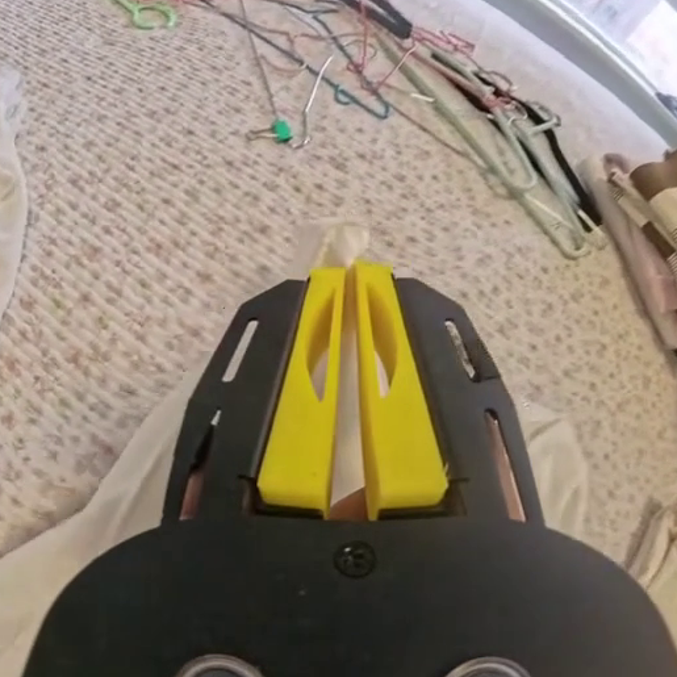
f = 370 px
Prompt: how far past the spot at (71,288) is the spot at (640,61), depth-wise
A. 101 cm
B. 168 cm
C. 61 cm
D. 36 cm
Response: A. 101 cm

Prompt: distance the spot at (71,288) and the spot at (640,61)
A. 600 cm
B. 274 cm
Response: B. 274 cm

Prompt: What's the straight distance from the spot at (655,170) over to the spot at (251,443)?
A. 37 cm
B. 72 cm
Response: B. 72 cm

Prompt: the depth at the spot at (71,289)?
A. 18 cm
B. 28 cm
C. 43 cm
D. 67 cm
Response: B. 28 cm

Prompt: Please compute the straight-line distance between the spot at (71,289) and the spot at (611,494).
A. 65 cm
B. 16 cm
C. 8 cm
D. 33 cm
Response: A. 65 cm

